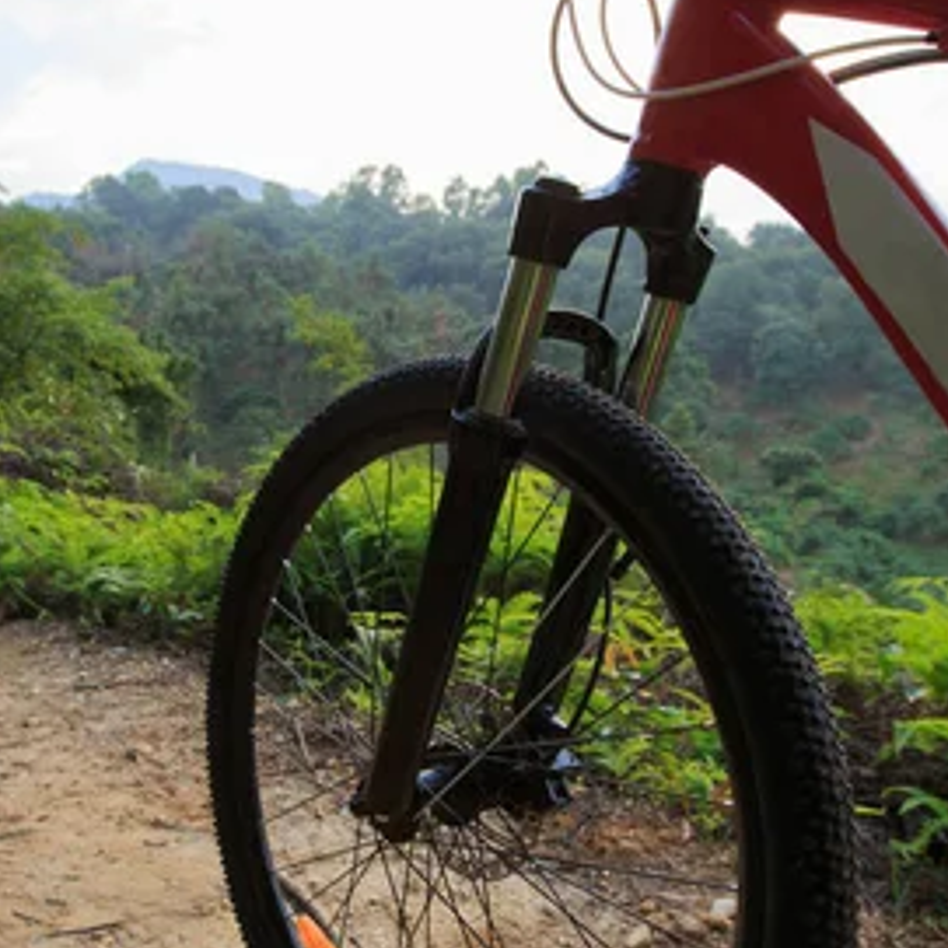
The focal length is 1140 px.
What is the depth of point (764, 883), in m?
0.577
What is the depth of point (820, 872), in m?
0.563
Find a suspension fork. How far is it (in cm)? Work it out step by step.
Position in the image: (501, 449)
Endpoints: (383, 834), (641, 162)
Size in pixels = √((641 - 383)² + (834 - 162)²) = 720 px
Real size ≈ 45.1 cm
Distance from the camera = focal length · real size / size in pixels = 1140 · 45.1 / 720 = 71.4 cm
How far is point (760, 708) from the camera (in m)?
0.581
